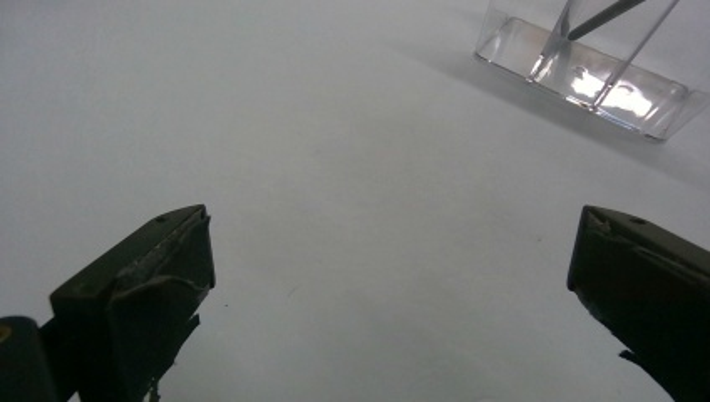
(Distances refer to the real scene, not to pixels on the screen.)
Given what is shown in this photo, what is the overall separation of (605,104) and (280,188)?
20.4 cm

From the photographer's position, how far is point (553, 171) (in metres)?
0.205

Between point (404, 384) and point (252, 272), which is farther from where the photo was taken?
point (252, 272)

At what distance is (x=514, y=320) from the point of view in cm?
16.7

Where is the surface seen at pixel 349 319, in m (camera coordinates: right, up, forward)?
(-0.002, -0.055, 0.169)

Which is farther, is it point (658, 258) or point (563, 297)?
point (563, 297)

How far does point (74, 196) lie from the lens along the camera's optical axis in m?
0.205

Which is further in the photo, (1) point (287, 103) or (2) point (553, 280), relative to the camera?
(1) point (287, 103)

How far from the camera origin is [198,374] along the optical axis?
159 mm

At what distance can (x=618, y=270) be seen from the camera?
0.243ft

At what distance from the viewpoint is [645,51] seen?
24.9 cm

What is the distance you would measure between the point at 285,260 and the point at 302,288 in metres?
0.017

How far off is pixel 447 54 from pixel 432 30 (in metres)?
0.027

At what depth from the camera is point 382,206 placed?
197 millimetres

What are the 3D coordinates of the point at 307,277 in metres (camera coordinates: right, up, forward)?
(-0.023, -0.038, 0.179)

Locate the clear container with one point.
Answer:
(586, 71)

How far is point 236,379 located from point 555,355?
140mm

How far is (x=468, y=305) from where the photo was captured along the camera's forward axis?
17.1 cm
